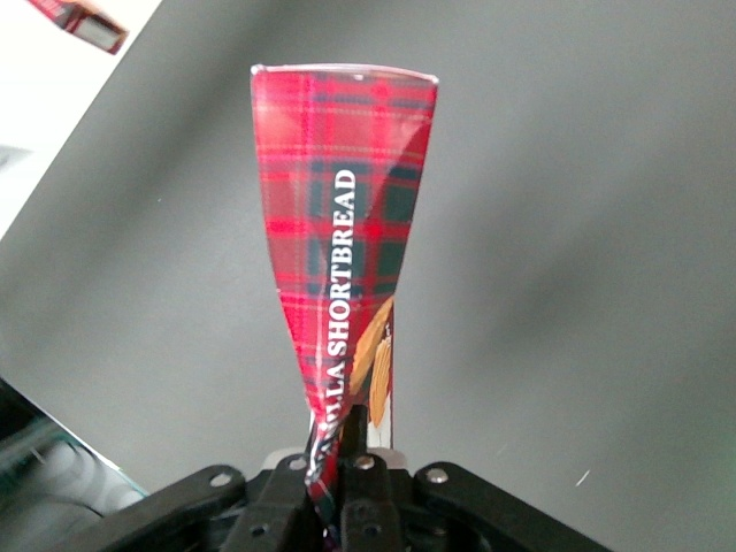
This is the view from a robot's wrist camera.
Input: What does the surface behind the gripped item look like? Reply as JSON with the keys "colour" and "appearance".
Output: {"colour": "grey", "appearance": "plain and smooth with soft shadows"}
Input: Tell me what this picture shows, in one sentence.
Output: A black gripper is squeezing a red tartan shortbread package above a plain grey surface, with part of another red package in the top left corner.
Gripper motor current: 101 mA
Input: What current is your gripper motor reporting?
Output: My gripper motor is reporting a current of 101 mA.
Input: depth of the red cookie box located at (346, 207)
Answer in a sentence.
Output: Measured from the camera, the red cookie box located at (346, 207) is 9.7 centimeters away.
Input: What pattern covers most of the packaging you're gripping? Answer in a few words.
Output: Red and green tartan plaid
